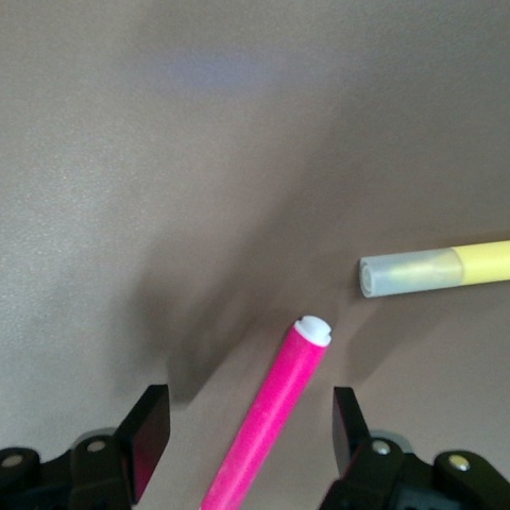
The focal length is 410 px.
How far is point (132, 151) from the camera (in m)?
0.14
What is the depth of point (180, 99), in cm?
13.3
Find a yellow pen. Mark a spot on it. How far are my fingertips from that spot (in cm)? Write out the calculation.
Where the fingertips would meet: at (253, 406), depth ≈ 16.4 cm
Yellow pen: at (502, 265), depth ≈ 15.6 cm
Forward = object depth - fingertip depth = 15.6 - 16.4 = -0.8 cm
Right of the fingertips ≈ 9.5 cm
Down from the fingertips ≈ -5.7 cm
Distance = sqrt(forward^2 + right^2 + down^2) = sqrt((-0.8)^2 + 9.5^2 + (-5.7)^2) = 11.1 cm
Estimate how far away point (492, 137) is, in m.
0.15
